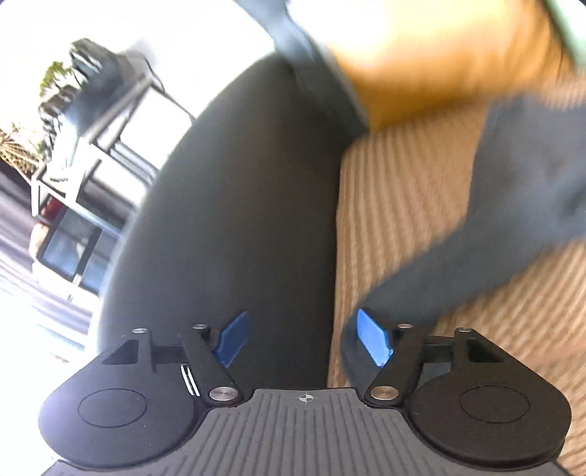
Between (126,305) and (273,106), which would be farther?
(273,106)

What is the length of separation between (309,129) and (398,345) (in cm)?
45.6

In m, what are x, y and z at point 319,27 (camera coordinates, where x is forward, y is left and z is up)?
(0.333, -0.030, 0.352)

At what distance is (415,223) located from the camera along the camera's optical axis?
0.312m

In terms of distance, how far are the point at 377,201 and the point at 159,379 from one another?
363 millimetres

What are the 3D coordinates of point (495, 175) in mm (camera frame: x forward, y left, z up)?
(243, -217, 83)

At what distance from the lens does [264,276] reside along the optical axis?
0.294 metres

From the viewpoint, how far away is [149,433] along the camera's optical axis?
42 millimetres

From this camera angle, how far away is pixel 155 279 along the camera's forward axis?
0.218m

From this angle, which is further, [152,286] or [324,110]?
[324,110]

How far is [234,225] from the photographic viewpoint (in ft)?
0.953

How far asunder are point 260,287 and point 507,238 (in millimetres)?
253

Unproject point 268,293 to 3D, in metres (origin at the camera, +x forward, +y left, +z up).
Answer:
(0.291, 0.035, -0.047)

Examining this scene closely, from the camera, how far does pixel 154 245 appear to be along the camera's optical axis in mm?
230

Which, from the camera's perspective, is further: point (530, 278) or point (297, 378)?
point (297, 378)

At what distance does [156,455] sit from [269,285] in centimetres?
25.9

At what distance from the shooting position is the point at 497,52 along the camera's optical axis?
0.230 metres

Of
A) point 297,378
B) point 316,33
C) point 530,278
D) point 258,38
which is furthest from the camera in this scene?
point 258,38

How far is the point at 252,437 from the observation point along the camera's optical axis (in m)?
0.047

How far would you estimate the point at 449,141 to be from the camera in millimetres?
343

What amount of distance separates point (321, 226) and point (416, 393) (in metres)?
0.345

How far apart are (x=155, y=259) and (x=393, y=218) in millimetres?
280

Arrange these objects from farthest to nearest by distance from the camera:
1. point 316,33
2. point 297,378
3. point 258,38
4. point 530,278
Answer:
1. point 258,38
2. point 316,33
3. point 297,378
4. point 530,278
